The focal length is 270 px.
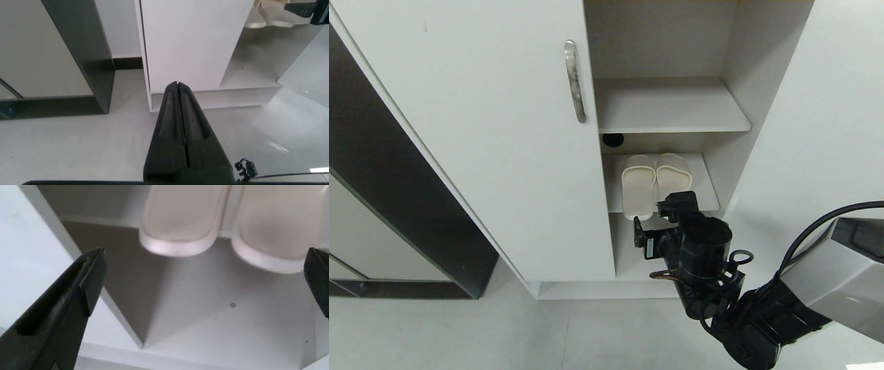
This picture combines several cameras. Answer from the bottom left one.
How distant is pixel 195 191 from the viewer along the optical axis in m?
0.254

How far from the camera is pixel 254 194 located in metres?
0.247

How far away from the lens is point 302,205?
237 mm

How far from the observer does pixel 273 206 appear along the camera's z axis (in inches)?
9.47
